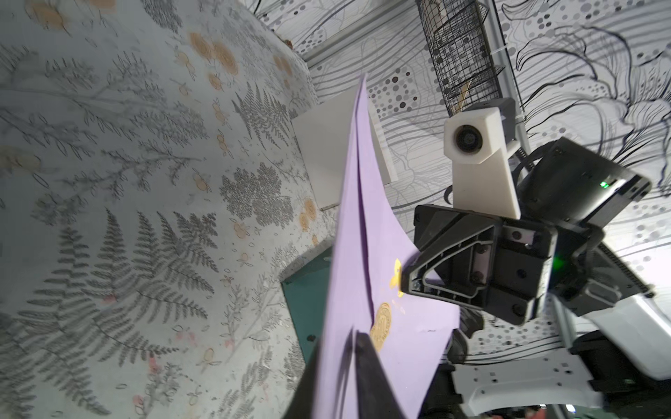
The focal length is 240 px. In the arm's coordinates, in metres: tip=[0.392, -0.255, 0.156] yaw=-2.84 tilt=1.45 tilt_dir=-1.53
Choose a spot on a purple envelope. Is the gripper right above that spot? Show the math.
Purple envelope: pixel (418, 316)
Spot straight below the gripper: (120, 386)
Error right in the image ~ 0.091 m
Error up in the image ~ 0.043 m
Image right, in the arm's axes = (cos(yaw), sin(yaw)) = (cos(-2.84), sin(-2.84)) = (-0.955, -0.297)
Image up, in the arm's axes = (-sin(yaw), cos(yaw)) = (0.297, -0.955)
Move = error right * image right + error up * image up = 0.091 * (-0.955, -0.297) + 0.043 * (0.297, -0.955) = (-0.074, -0.068) m
Target = tip + move = (0.392, -0.255) + (-0.074, -0.068) = (0.318, -0.323) m
Distance to move = sqrt((-0.074)**2 + (-0.068)**2) = 0.100 m
Lined up (within 0.02 m)? 0.100 >= 0.02, so no
